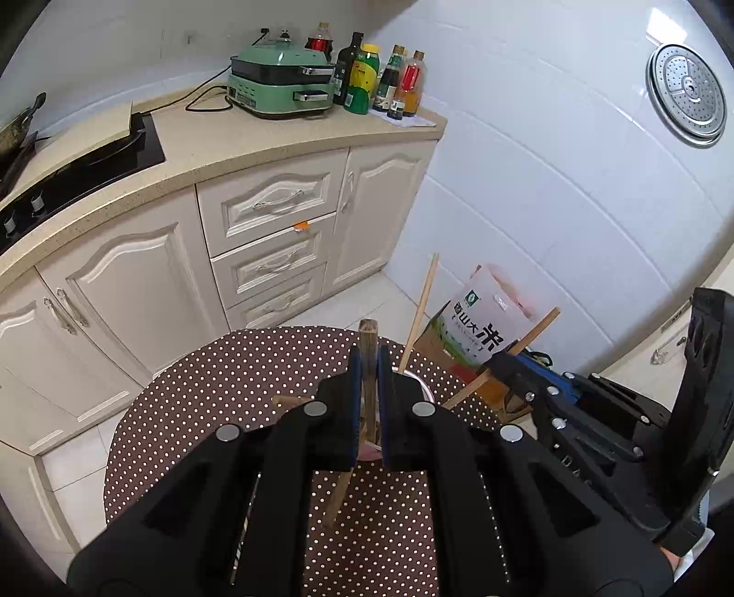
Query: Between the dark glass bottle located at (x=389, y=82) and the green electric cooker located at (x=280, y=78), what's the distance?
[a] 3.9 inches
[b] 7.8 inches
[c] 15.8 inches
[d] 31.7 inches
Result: c
